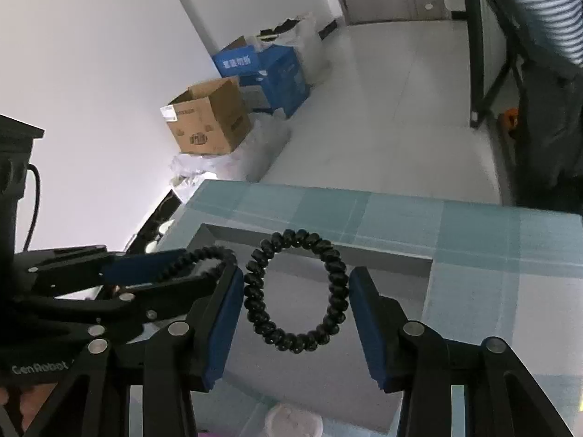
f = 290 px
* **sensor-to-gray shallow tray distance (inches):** 6.3
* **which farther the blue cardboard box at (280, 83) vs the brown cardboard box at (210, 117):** blue cardboard box
